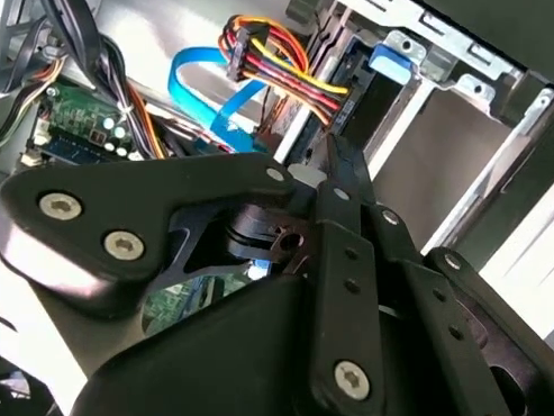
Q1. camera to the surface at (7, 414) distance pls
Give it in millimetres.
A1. 341

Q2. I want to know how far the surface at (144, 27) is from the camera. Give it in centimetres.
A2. 31.6

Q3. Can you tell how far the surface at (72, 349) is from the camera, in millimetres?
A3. 68

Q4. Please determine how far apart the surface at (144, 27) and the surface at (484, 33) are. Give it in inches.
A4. 9.6

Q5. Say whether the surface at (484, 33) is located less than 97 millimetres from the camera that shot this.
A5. nope

